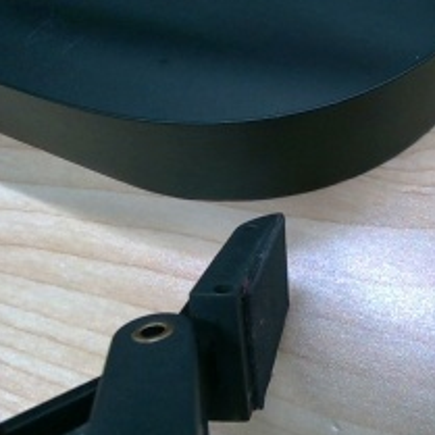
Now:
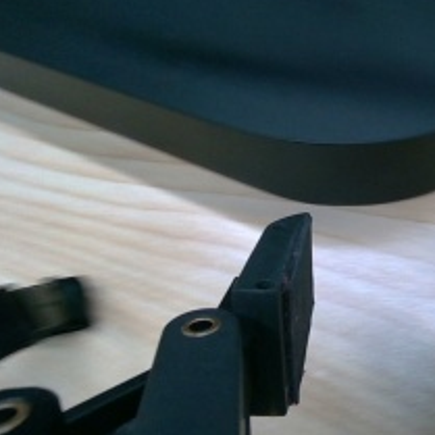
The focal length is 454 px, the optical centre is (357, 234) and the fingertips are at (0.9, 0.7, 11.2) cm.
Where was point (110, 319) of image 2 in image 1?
out of view
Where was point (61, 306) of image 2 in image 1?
out of view
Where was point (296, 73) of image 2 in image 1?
[183, 37]
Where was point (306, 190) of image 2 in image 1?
[186, 183]
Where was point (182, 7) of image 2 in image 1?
out of view
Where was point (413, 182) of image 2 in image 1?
[319, 169]
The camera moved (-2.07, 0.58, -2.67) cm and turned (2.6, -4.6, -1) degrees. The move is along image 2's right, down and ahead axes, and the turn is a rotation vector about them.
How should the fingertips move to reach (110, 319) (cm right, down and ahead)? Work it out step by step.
In image 1: out of view, so can't triangulate
Depth by eye: about 13.7 cm
Right of the camera = (x - centre x) * depth / focal length = (110 - 357) * 13.7 / 454 = -7.5 cm
Down from the camera = (y - centre y) * depth / focal length = (319 - 234) * 13.7 / 454 = 2.6 cm
Offset = (right, down, depth) - fingertips = (-7.5, 2.6, 13.7) - (0.9, 0.7, 11.2) = (-8.4, 1.9, 2.5) cm
If I closed now, would that point be between the fingertips? no
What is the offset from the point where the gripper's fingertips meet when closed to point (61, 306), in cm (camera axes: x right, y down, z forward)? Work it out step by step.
In image 1: out of view, so can't triangulate
Depth by eye: about 12.7 cm
Right of the camera = (x - centre x) * depth / focal length = (61 - 357) * 12.7 / 454 = -8.3 cm
Down from the camera = (y - centre y) * depth / focal length = (306 - 234) * 12.7 / 454 = 2.0 cm
Offset = (right, down, depth) - fingertips = (-8.3, 2.0, 12.7) - (0.9, 0.7, 11.2) = (-9.2, 1.3, 1.5) cm
If I closed now, would that point be between the fingertips? no
